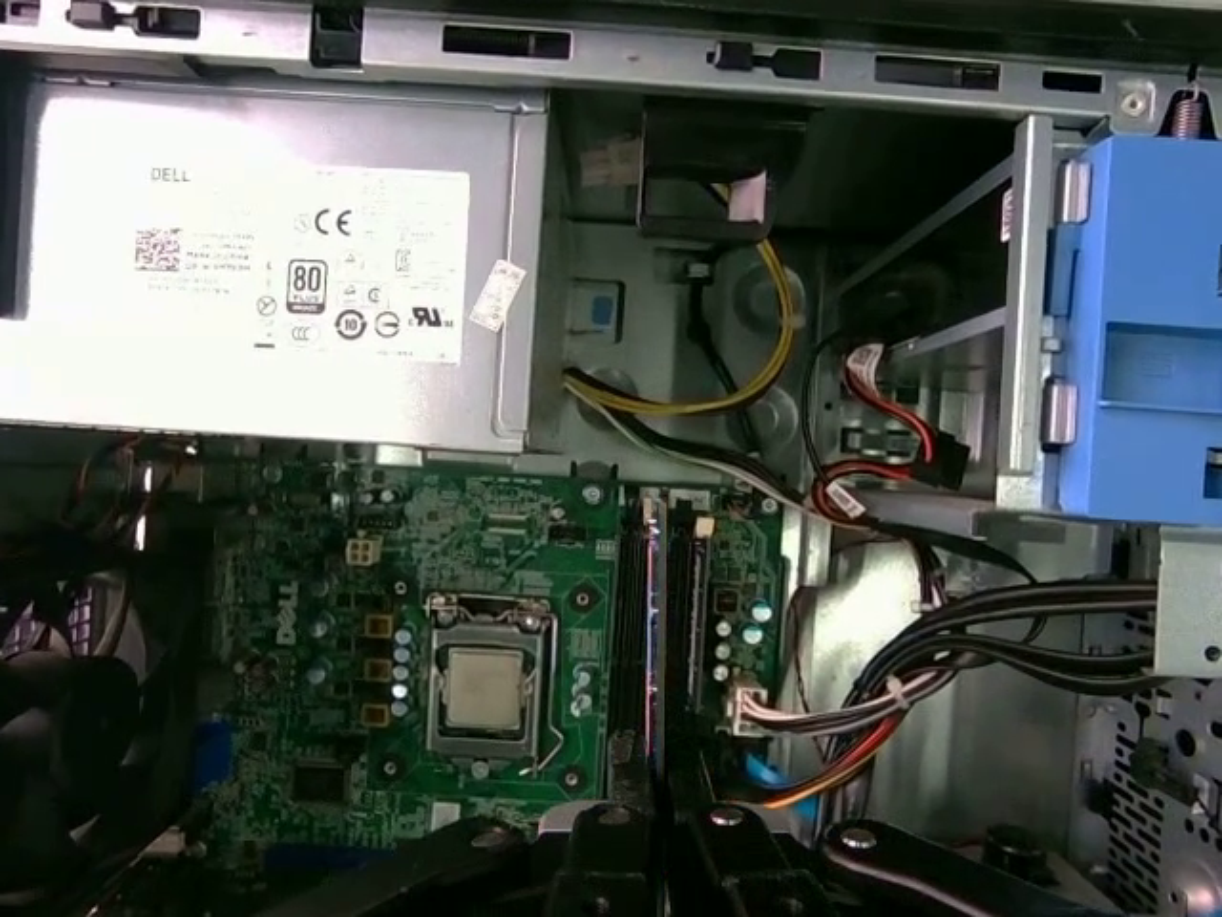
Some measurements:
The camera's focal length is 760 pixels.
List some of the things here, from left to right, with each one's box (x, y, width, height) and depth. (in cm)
1. computer processor: [0, 80, 546, 373], 16.9 cm
2. black cooling fan: [0, 651, 141, 243], 20.2 cm
3. green motherboard: [200, 460, 583, 415], 30.3 cm
4. computer processor: [428, 594, 128, 166], 30.5 cm
5. yellow cable: [565, 239, 231, 177], 26.9 cm
6. black cable bundle: [846, 581, 315, 126], 25.4 cm

